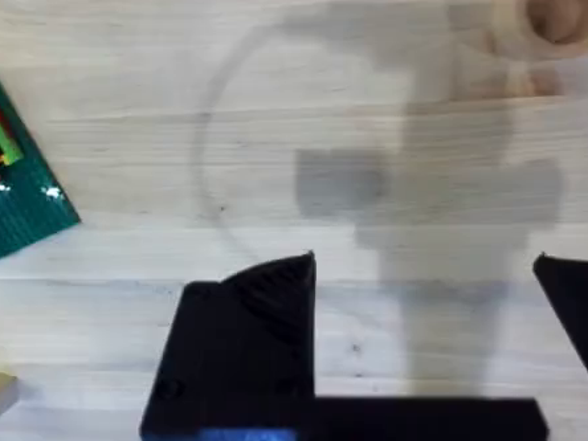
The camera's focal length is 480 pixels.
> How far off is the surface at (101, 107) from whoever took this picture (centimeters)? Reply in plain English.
It's about 38.9 cm away.
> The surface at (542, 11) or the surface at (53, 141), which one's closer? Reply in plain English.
Pretty sure it's the surface at (542, 11).
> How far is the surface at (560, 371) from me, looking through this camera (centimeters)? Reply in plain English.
I'd estimate 37.9 cm.
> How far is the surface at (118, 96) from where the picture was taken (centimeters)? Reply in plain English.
Roughly 38.4 cm from the viewpoint.
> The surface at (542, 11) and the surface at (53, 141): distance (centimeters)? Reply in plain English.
Roughly 37.6 cm in a straight line.
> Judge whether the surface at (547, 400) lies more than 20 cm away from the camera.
Yes.
